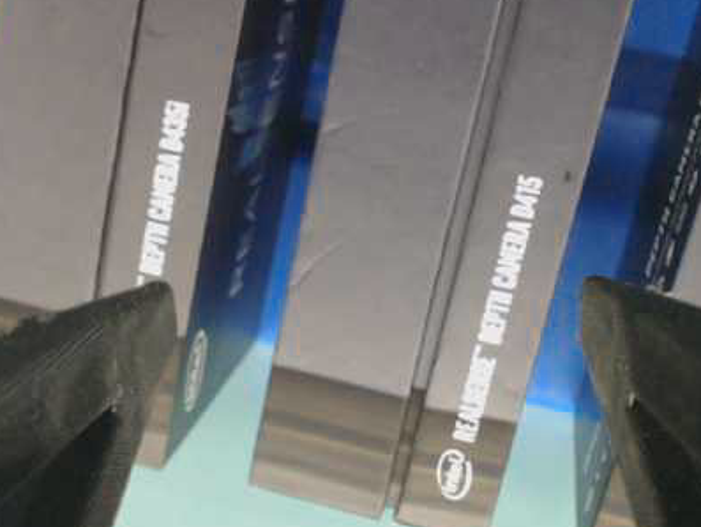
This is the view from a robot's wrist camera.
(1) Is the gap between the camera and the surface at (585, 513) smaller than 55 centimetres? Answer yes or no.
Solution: yes
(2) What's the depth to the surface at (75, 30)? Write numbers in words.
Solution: twenty-four centimetres
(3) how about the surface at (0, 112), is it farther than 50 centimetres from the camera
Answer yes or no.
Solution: no
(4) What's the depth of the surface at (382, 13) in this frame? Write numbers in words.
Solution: twenty-two centimetres
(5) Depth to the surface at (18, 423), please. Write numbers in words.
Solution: eleven centimetres
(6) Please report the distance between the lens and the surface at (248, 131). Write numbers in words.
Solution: twenty-six centimetres
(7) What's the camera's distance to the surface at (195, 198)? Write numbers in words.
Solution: twenty-four centimetres
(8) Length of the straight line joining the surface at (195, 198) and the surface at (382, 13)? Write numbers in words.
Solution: six centimetres
